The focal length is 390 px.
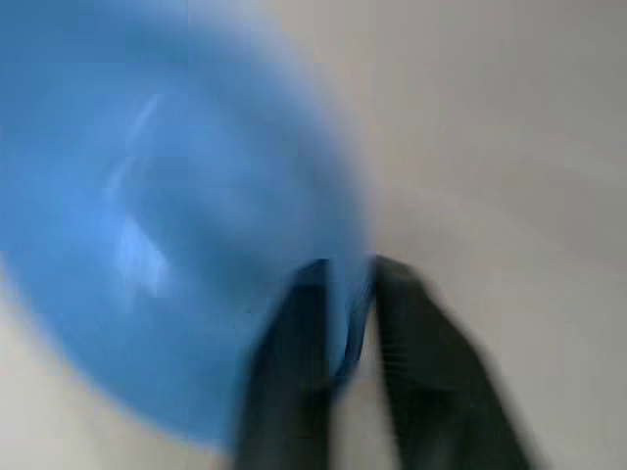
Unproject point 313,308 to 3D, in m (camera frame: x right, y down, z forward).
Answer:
(0.000, 0.013, 0.071)

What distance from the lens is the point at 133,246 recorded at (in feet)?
0.443

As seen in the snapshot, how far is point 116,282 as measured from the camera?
0.136m

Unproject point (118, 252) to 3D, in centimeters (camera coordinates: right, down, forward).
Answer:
(-6.9, 0.6, 13.6)

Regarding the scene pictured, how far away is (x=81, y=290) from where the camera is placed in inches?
5.39

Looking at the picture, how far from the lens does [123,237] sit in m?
0.135

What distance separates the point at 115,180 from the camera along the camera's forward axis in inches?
5.26

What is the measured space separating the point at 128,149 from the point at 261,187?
0.049 metres

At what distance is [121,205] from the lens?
0.135m

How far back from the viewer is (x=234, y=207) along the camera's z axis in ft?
0.412

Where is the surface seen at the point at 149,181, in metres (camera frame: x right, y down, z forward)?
(-0.056, -0.019, 0.132)

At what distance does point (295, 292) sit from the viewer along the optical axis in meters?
0.074

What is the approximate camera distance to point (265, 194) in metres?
0.122
